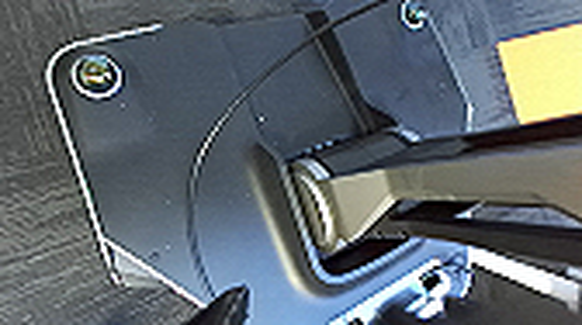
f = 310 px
Tell me how far into the scene the spot at pixel (192, 178) sits, measured from the camera.
(1) 8.1 in
(2) 59.8 in
(3) 30.7 in
(4) 15.8 in
-> (4)
distance from camera to the spot at pixel (562, 105)?
(1) 91.2 in
(2) 47.0 in
-> (2)
please estimate depth for the spot at pixel (327, 195)
(1) 6.4 in
(2) 9.5 in
(3) 20.7 in
(4) 14.0 in
-> (4)
what depth is the spot at pixel (504, 181) at
(1) 7.7 in
(2) 3.5 in
-> (1)
Range to the spot at pixel (562, 57)?
(1) 70.3 in
(2) 21.8 in
(3) 47.5 in
(4) 32.2 in
-> (3)
What's farther from the viewpoint: the spot at pixel (122, 136) or the spot at pixel (362, 205)?
(1) the spot at pixel (362, 205)
(2) the spot at pixel (122, 136)
-> (2)
What distance separates the spot at pixel (562, 105) from the spot at pixel (192, 178)?
(1) 15.9 in
(2) 57.3 in
(3) 108.9 in
(4) 30.1 in
-> (2)
